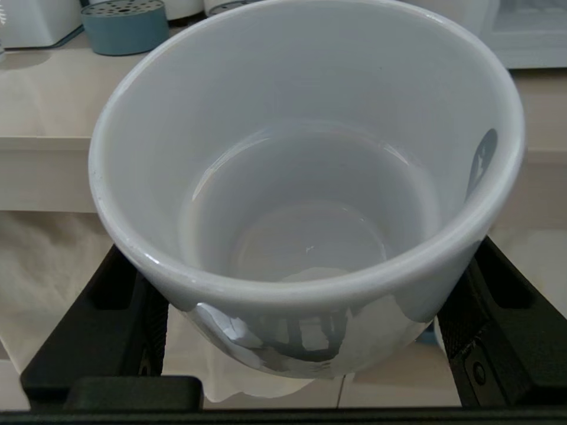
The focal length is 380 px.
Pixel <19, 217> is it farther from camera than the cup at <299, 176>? yep
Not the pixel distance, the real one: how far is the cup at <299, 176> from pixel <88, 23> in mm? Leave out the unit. 533
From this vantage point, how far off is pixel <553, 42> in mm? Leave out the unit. 422
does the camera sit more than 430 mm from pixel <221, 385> yep
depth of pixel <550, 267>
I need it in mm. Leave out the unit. 595
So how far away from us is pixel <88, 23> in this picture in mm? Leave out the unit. 514
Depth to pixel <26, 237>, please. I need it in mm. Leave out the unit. 690
